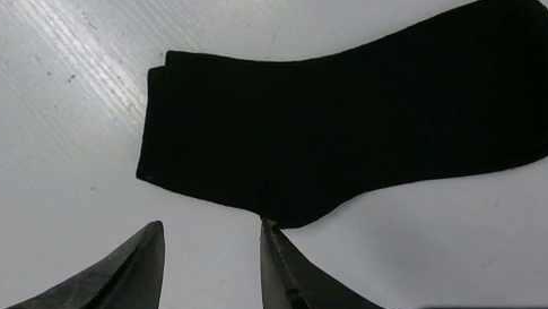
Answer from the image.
Question: Give the lateral move that would center the gripper on the dark sock at (469, 92).
Answer: 5.6 inches to the right.

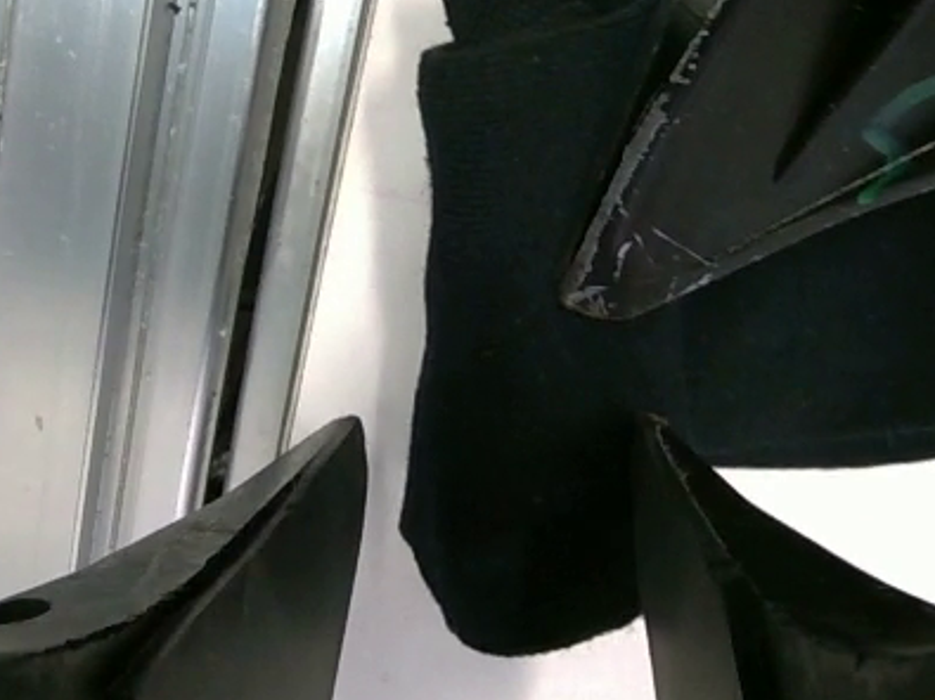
Question: Give the lateral move that would center the gripper on the black knitted sock at (905, 336).
Answer: 3.1 inches to the right.

